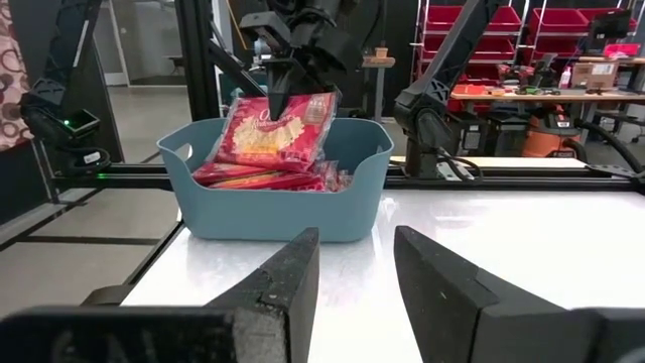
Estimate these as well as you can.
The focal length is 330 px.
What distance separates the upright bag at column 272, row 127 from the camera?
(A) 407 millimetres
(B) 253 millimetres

(A) 407 millimetres

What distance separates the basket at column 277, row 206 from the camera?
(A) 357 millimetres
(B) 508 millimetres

(A) 357 millimetres

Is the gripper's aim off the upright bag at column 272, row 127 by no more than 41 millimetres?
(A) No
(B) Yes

(A) No

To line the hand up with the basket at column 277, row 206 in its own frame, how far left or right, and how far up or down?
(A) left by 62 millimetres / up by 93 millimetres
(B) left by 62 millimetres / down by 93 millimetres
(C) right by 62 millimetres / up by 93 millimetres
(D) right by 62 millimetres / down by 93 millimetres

(B) left by 62 millimetres / down by 93 millimetres

